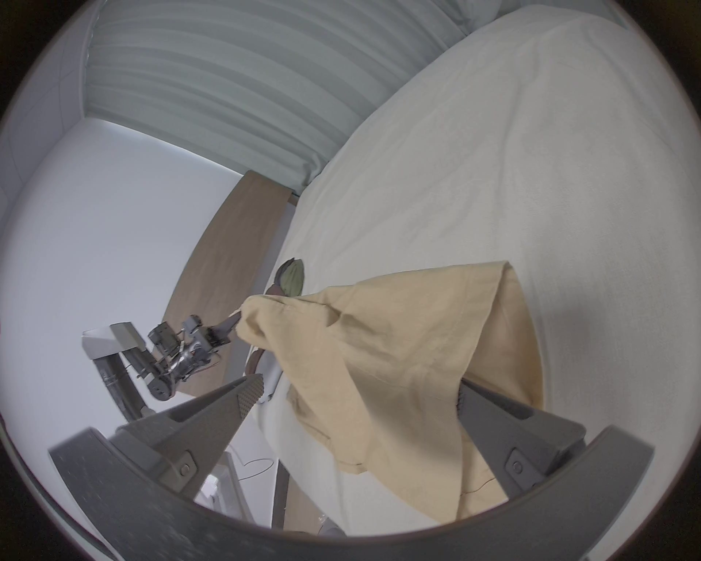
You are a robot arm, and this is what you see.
The camera is separated from the surface at (399,234) by 27.7 cm.
The depth of the surface at (224,377) is 80.6 cm.
The surface at (314,341) sits 23.2 cm from the camera.
The z-distance from the camera to the surface at (218,207) is 110.0 cm.
Comparing how far the surface at (360,232) and the surface at (207,162) are from the camera, the farther is the surface at (207,162).
The surface at (416,225) has a depth from the camera of 25.2 cm.
